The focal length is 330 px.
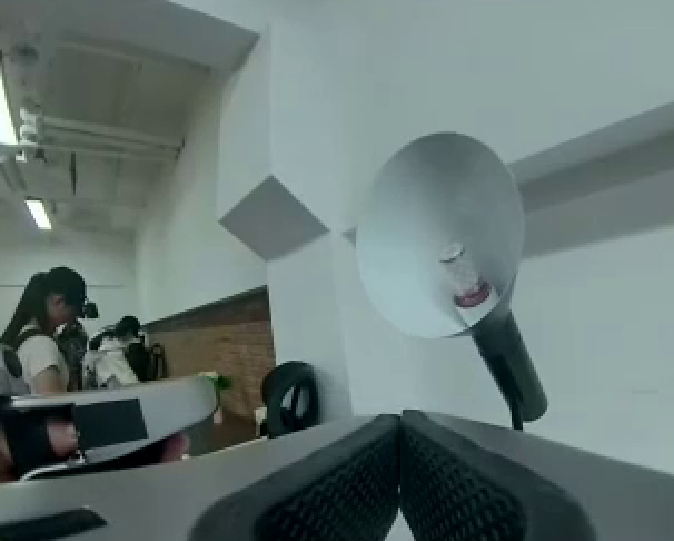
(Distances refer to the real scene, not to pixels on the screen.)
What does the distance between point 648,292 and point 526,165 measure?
0.317 metres

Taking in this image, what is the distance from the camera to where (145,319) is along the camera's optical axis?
14.460ft

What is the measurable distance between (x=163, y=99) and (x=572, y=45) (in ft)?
10.354

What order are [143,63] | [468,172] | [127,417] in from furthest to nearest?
1. [143,63]
2. [468,172]
3. [127,417]

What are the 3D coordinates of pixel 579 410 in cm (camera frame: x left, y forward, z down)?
(-45.4, 51.9, 28.4)

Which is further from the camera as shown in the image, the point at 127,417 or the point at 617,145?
the point at 617,145

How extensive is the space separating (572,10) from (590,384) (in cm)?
67.8

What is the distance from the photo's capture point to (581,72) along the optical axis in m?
0.376

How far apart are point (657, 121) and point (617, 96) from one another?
0.274 ft

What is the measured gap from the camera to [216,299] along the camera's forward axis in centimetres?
181.9

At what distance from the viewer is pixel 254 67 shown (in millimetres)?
925

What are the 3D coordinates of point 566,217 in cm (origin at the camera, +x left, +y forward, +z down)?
(-43.8, 54.5, -10.1)

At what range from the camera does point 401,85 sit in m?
0.683

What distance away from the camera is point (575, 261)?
53.4 cm

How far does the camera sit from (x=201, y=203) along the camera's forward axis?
215.2 centimetres

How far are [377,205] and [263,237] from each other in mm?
793

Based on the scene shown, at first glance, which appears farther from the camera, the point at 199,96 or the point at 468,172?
the point at 199,96

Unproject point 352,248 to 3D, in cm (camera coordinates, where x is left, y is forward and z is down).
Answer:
(-3.9, 86.9, -5.7)

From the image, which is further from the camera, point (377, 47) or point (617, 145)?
point (377, 47)

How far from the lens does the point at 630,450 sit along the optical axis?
17.08 inches

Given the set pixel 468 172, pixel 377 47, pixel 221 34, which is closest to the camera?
pixel 468 172

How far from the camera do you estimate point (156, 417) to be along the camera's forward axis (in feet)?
0.489

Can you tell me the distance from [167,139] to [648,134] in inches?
129.48
